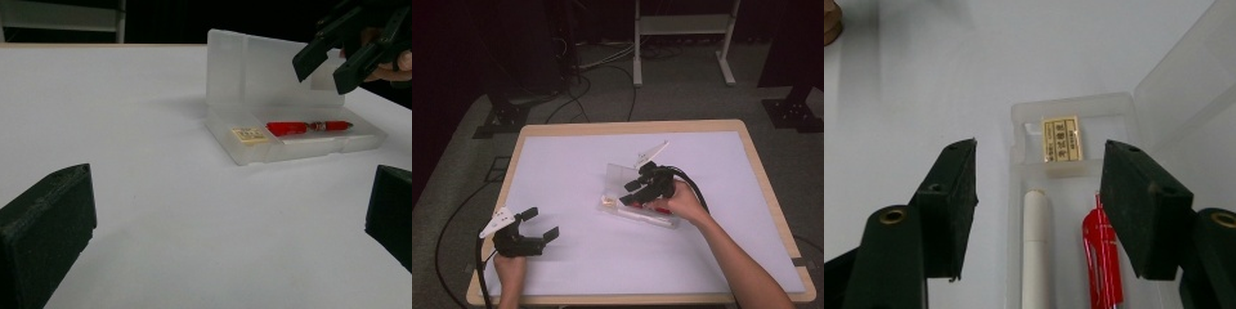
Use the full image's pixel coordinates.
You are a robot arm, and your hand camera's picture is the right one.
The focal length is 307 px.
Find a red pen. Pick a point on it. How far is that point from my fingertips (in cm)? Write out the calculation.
Where the fingertips would meet: pixel (1033, 158), depth ≈ 11.2 cm
Red pen: pixel (1101, 252), depth ≈ 14.6 cm
Forward = object depth − fingertip depth = 14.6 − 11.2 = 3.4 cm
Right of the fingertips ≈ 3.6 cm
Down from the fingertips ≈ 4.7 cm
Distance = √(forward² + right² + down²) = √(3.4² + 3.6² + 4.7²) = 6.8 cm
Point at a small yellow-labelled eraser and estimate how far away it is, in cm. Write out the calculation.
Position in the image: (1061, 139)
Edge pixels: (1043, 140), (1078, 138)
Size in pixels = √((1078 − 1043)² + (140 − 138)²) = 35 px
Real size ≈ 2.0 cm
Depth = focal length × real size ÷ size in pixels = 307 × 2.0 ÷ 35 = 17.5 cm
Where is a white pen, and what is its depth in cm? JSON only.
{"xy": [1037, 246], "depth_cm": 15.4}
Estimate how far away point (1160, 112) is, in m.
0.165
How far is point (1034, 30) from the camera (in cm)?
25.2
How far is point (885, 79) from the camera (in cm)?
26.0
